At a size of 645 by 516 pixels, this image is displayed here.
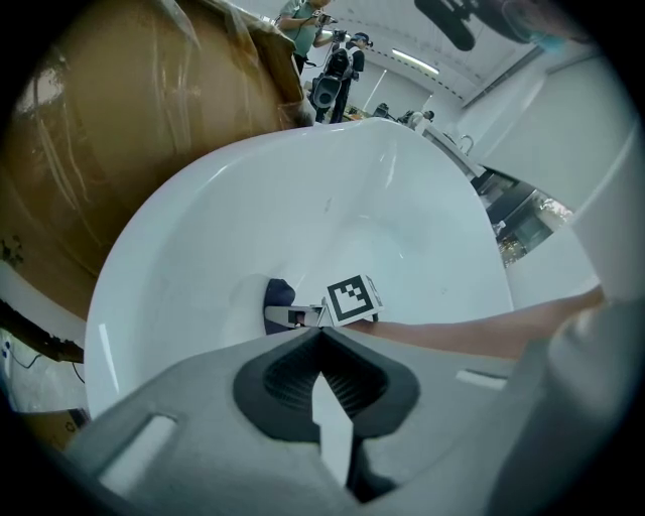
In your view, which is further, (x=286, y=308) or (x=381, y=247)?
(x=381, y=247)

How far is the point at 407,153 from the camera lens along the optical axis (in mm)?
693

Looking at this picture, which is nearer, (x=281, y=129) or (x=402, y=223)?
(x=281, y=129)

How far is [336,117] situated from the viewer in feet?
6.163

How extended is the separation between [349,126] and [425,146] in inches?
28.65

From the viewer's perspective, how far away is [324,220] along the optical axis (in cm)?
48.9

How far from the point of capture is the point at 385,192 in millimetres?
789

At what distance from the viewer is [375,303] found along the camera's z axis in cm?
19.1

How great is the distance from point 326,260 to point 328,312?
43.9 centimetres

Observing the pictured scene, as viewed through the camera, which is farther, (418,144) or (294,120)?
(418,144)

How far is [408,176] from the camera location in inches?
29.17

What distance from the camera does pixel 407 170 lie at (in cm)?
73.1

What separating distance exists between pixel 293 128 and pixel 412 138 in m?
0.830

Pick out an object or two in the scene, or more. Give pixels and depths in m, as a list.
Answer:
- cloth (278,293): 0.286 m
- bathtub (403,223): 0.785 m

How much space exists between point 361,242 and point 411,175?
49.8cm

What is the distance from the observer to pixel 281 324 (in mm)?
240

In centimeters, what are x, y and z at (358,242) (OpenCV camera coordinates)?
(18.4, -7.3, 76.3)

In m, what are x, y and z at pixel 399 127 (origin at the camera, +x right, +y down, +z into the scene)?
(0.412, -0.690, 0.613)
